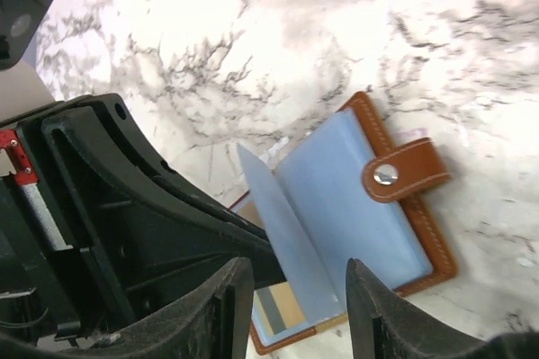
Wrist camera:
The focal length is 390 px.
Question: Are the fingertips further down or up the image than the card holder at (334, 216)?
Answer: down

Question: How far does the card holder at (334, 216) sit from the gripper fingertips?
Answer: 0.066 m

